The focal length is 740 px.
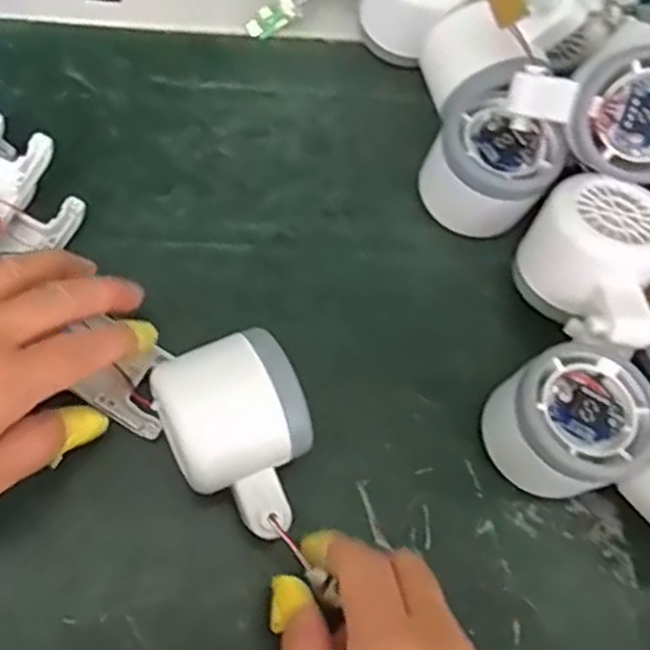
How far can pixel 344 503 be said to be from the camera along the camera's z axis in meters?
0.34

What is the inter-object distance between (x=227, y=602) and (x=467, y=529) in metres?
0.12

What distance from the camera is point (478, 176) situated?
0.37 m

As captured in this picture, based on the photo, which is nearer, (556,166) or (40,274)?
(40,274)

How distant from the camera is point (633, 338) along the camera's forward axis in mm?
350

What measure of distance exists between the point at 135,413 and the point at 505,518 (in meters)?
0.18

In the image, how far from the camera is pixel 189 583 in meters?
0.32

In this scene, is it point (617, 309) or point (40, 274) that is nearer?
point (40, 274)

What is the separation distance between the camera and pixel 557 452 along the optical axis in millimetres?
321

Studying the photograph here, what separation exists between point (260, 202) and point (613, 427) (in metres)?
0.20

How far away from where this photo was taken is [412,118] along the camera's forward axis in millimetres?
428

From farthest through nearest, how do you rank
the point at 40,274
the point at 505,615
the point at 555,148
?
the point at 555,148 > the point at 505,615 > the point at 40,274

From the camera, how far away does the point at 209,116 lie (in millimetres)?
408

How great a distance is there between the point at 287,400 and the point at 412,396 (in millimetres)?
82

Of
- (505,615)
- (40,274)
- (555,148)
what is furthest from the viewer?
(555,148)

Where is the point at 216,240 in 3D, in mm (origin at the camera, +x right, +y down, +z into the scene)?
(-57, -45, 384)

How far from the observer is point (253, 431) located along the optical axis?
0.31 meters

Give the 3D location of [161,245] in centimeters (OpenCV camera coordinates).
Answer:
(-8.5, -4.2, 37.6)

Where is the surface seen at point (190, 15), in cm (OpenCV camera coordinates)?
(-8.0, -18.4, 42.9)

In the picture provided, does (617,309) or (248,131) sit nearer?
(617,309)

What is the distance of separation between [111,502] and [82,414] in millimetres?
46

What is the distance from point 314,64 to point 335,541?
0.27m

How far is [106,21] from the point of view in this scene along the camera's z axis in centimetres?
41.9
